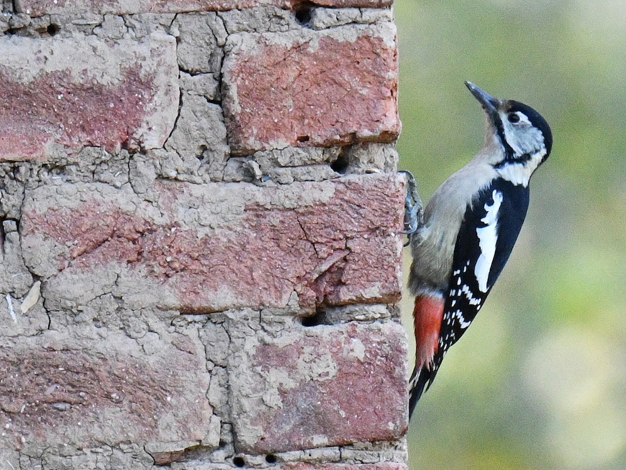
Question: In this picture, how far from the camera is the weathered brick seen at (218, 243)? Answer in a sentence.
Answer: The camera is separated from the weathered brick seen at (218, 243) by 913 millimetres.

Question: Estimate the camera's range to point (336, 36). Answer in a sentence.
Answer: The distance from the camera to point (336, 36) comes out to 916 millimetres.

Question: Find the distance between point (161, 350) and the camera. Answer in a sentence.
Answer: Along the camera's viewing axis, point (161, 350) is 912 millimetres out.

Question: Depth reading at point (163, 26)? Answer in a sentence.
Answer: The distance between the lens and point (163, 26) is 908 millimetres.

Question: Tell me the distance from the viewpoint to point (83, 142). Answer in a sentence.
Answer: Relative to the camera, point (83, 142) sits at a depth of 905 millimetres.

